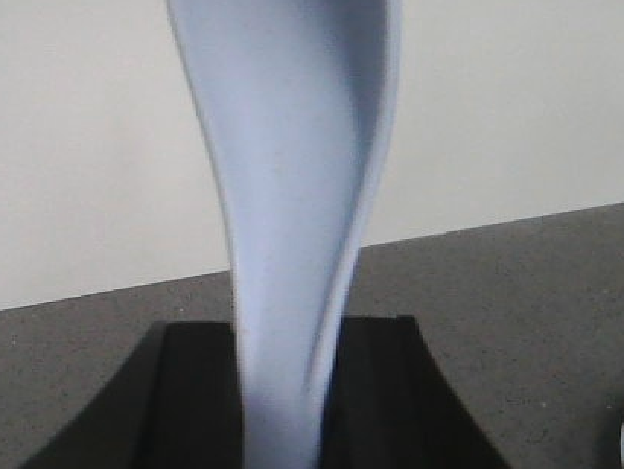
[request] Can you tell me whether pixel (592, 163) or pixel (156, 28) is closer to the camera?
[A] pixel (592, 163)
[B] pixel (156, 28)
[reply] B
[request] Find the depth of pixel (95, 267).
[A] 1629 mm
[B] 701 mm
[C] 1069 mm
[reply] B
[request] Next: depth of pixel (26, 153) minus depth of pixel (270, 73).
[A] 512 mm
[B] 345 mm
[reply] A
